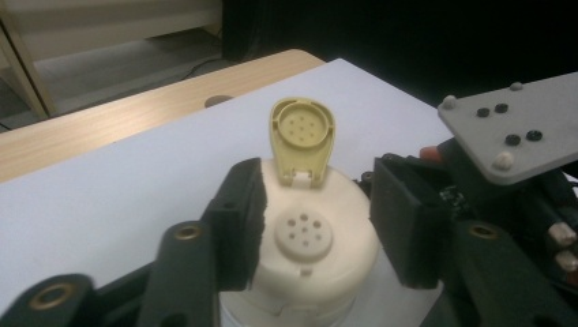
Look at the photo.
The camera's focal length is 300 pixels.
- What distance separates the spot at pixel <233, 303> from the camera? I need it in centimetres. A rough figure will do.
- 12 cm
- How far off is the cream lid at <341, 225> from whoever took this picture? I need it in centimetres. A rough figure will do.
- 13 cm
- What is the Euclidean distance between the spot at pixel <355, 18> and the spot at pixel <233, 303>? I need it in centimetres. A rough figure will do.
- 79 cm
